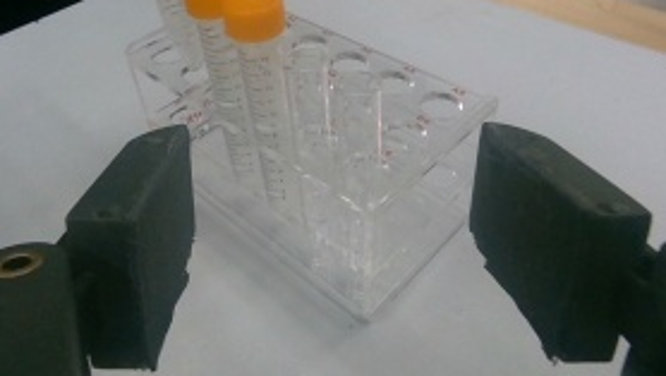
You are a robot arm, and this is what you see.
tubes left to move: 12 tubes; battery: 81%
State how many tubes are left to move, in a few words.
12 tubes
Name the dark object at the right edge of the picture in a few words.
a gripper jaw
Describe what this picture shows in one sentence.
A clear plastic rack holding transparent tubes, some with orange caps, stands on a white surface between two dark gripper jaws.
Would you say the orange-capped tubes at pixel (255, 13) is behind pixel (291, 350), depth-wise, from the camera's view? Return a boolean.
False
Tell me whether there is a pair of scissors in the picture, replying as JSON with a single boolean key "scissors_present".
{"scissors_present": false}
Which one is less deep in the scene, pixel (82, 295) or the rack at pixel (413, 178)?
pixel (82, 295)
